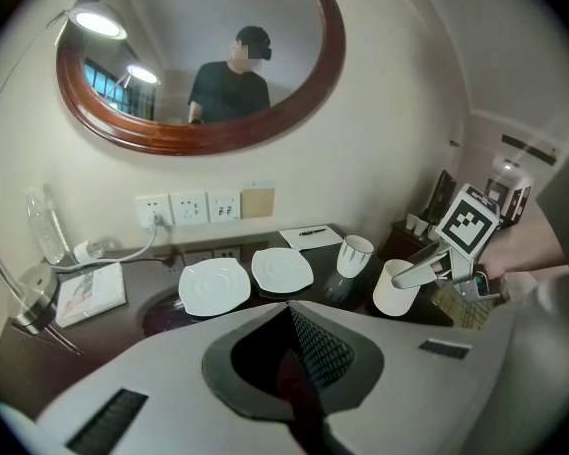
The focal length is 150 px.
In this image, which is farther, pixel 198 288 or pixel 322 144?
pixel 322 144

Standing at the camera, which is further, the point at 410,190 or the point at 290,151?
the point at 410,190

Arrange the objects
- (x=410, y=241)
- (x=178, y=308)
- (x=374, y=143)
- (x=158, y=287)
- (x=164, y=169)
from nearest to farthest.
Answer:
(x=178, y=308) < (x=158, y=287) < (x=164, y=169) < (x=374, y=143) < (x=410, y=241)

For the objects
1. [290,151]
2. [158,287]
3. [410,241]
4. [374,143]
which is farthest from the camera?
[410,241]

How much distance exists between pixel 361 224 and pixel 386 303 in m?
0.595

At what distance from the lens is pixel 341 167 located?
0.528 m

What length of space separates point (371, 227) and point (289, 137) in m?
0.739

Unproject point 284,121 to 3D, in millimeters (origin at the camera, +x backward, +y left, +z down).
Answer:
(-346, 1, -278)

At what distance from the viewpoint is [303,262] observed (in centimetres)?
38.5

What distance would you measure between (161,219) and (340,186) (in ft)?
2.025

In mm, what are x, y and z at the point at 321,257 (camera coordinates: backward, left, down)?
(-428, -108, 88)

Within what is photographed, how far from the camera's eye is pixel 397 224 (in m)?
0.964

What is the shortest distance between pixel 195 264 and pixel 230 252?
102 mm

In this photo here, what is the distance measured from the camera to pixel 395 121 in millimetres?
532

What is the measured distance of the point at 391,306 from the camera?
24.2cm

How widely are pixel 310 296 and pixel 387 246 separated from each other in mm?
1047

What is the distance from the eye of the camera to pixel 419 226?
81.6 cm

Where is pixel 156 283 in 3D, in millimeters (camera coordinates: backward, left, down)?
(-260, 278, 123)

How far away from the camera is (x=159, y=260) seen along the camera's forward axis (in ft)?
1.043

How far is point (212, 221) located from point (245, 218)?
0.099 meters

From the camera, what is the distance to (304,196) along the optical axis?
51.9 centimetres

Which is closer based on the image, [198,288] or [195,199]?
[198,288]

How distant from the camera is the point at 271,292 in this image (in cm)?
29.5
